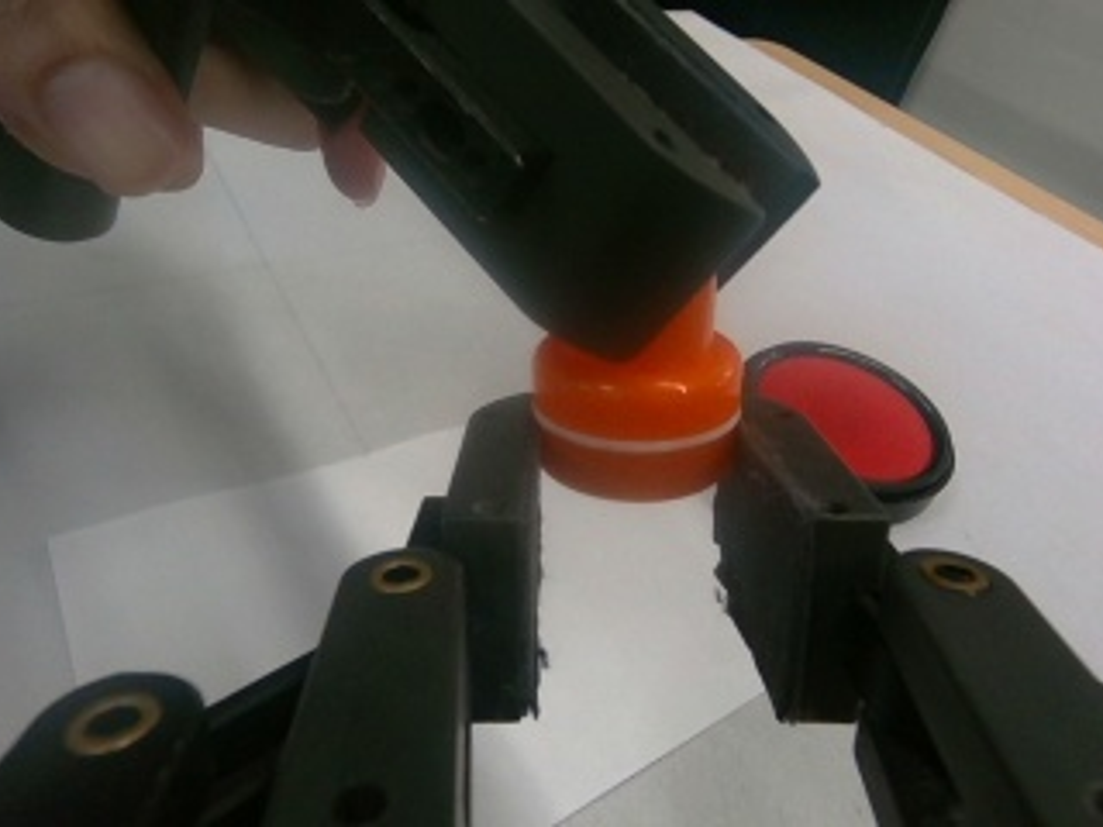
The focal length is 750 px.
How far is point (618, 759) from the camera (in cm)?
15.4
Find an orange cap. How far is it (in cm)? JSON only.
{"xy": [639, 415], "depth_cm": 7.7}
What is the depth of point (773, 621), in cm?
7.9
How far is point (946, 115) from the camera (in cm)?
161.5
